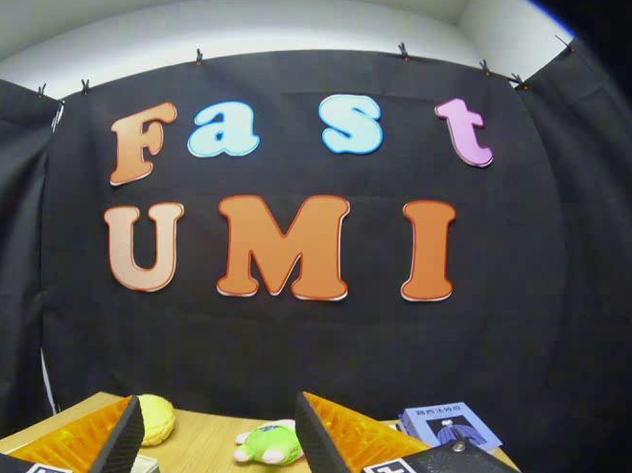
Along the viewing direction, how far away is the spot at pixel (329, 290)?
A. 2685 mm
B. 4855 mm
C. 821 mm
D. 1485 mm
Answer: C.
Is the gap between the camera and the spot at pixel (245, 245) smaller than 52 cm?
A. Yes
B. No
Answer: B.
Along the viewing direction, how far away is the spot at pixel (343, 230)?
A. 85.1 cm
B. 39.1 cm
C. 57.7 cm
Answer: A.
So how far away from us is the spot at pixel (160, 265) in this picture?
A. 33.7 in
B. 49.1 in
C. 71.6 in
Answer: A.
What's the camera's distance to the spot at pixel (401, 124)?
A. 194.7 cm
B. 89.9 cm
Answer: B.
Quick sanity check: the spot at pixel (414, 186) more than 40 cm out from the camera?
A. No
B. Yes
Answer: B.
